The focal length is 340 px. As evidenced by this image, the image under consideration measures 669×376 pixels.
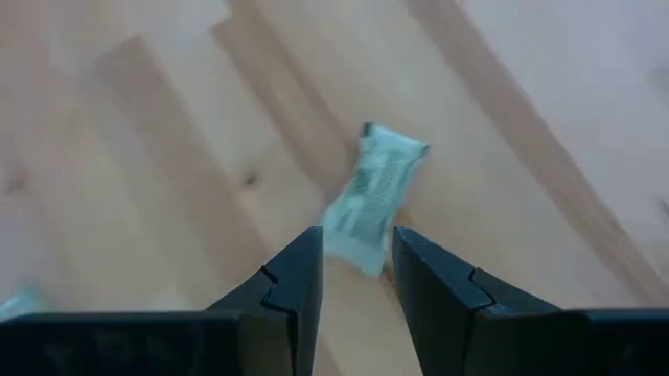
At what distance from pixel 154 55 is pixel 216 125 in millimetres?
48

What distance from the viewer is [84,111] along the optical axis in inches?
6.49

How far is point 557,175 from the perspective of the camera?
0.462 feet

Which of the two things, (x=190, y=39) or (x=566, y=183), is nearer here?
(x=566, y=183)

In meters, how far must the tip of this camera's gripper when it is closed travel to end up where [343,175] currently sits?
0.047

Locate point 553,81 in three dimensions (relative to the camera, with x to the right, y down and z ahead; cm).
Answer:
(9.5, -4.5, 14.4)

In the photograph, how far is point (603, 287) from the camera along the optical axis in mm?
136

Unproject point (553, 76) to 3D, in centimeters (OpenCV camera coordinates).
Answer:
(9.5, -4.7, 14.4)

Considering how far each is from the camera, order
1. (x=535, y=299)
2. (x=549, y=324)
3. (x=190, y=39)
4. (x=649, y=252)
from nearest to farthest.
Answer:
(x=549, y=324) < (x=535, y=299) < (x=649, y=252) < (x=190, y=39)

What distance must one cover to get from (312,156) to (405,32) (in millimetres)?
69

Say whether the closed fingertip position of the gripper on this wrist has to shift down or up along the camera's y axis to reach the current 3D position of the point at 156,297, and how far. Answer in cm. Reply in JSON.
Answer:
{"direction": "down", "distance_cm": 3.2}

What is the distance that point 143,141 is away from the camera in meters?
0.161

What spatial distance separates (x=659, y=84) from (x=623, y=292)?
0.087 metres

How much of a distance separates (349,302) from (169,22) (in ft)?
0.513

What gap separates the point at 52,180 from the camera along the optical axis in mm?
164

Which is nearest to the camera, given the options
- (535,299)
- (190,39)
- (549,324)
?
(549,324)

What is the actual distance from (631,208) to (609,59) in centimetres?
6.3

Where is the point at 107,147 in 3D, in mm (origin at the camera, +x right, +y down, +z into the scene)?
(-108, -19, 162)

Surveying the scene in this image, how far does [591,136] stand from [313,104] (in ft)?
0.389

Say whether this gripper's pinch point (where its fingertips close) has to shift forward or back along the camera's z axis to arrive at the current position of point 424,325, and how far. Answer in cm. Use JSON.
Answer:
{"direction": "back", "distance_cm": 2.8}

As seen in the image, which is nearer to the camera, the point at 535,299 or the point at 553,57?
the point at 535,299

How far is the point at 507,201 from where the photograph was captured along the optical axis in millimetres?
142

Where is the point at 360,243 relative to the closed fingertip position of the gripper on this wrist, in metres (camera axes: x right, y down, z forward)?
(0.001, 0.006, 0.036)

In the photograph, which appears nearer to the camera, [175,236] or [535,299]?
[535,299]

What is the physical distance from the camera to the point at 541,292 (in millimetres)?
138

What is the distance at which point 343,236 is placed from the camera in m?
0.146

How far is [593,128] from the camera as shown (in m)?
0.141
